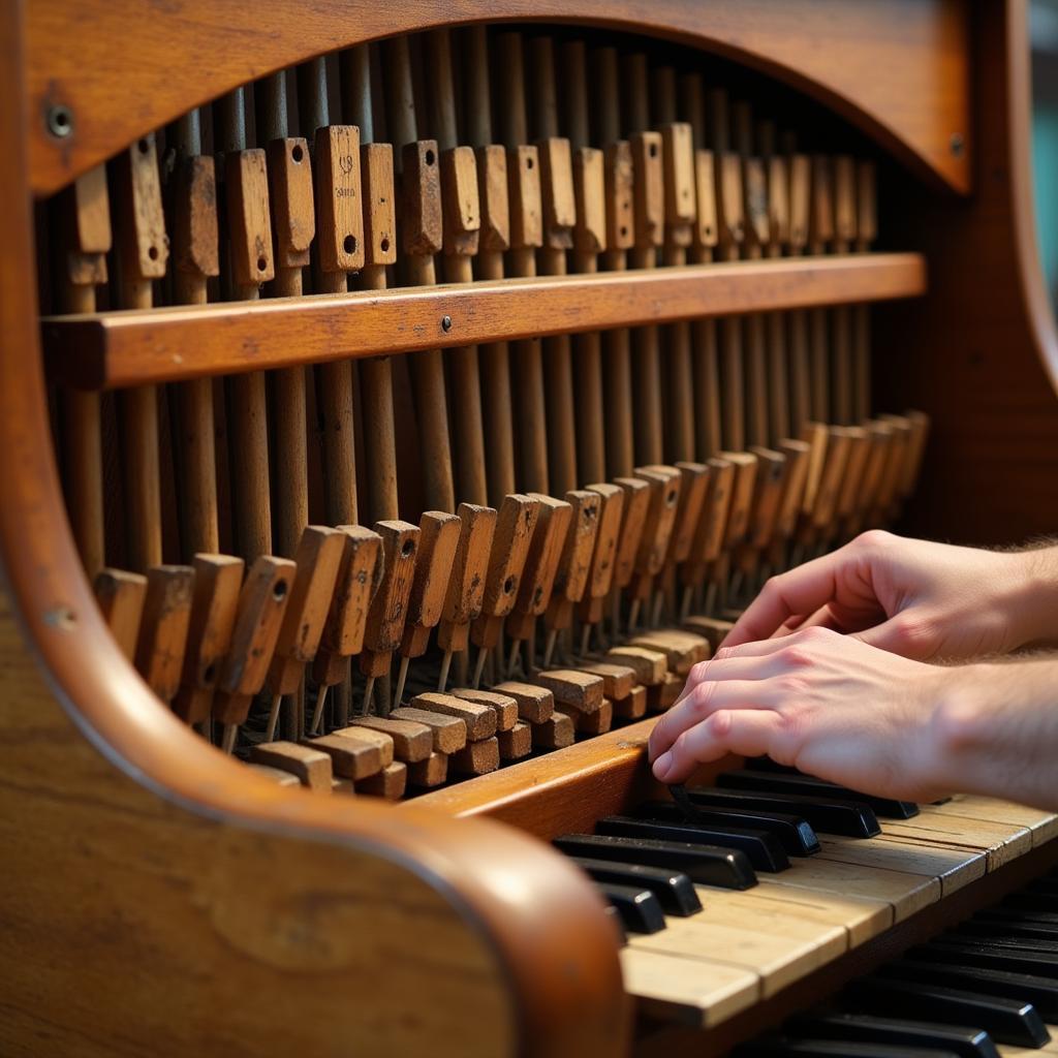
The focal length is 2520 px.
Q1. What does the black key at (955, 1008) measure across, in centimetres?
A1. The black key at (955, 1008): about 1.3cm.

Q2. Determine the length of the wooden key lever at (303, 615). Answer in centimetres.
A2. That's around 8.5cm.

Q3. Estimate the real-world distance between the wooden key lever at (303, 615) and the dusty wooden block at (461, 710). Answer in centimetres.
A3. Around 8.4cm.

